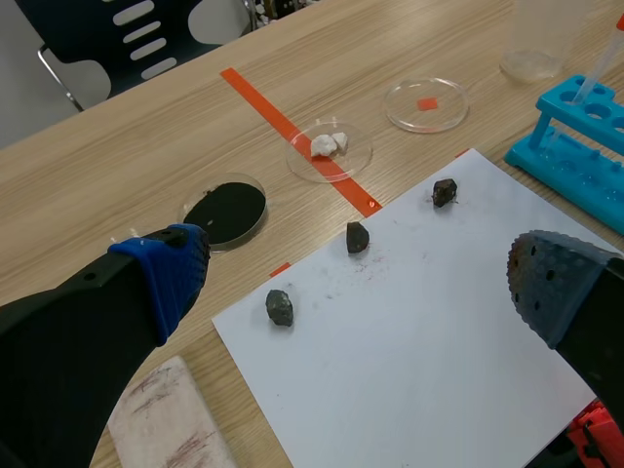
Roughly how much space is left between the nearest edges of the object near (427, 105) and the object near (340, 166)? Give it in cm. About 3.7cm.
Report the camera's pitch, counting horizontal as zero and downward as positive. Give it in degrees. About 54°.
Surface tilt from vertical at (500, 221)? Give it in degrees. About 89°.
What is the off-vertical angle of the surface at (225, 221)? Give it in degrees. About 87°.
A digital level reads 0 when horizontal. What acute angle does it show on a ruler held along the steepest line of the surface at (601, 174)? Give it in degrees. About 2°.
